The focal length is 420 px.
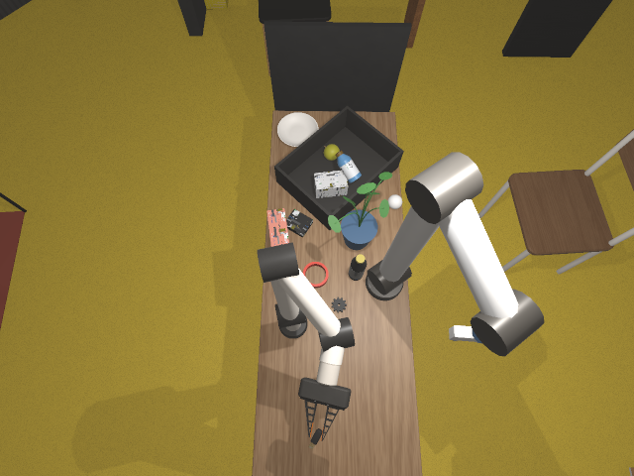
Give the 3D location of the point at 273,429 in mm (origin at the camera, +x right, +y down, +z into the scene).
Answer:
(-139, 619, 1349)

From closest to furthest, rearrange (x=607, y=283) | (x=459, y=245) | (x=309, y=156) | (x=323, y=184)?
(x=459, y=245), (x=323, y=184), (x=309, y=156), (x=607, y=283)

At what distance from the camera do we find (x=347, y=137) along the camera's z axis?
1763 millimetres

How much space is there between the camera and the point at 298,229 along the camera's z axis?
157.8 cm

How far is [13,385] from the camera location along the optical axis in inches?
85.24

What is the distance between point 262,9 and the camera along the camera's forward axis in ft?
8.311

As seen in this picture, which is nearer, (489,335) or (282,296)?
(489,335)

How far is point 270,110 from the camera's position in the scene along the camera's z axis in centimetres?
282.0

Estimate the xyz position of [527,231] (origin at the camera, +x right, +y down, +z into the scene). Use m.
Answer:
(1.010, -0.031, 2.006)

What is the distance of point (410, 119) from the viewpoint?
280.1 cm

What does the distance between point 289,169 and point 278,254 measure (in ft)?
2.647

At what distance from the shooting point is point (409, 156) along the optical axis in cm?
269.5

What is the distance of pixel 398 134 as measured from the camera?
9.043 ft

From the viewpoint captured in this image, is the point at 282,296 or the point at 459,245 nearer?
the point at 459,245

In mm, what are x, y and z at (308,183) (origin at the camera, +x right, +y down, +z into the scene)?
(-34, -217, 1679)

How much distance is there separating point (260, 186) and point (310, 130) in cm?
90.7

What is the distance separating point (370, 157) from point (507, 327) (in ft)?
3.322

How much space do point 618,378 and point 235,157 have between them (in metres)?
2.504

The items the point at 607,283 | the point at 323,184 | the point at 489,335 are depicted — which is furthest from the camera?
the point at 607,283

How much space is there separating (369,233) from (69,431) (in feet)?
6.001

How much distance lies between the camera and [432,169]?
81.8cm

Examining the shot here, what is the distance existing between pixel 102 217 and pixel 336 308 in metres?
1.751
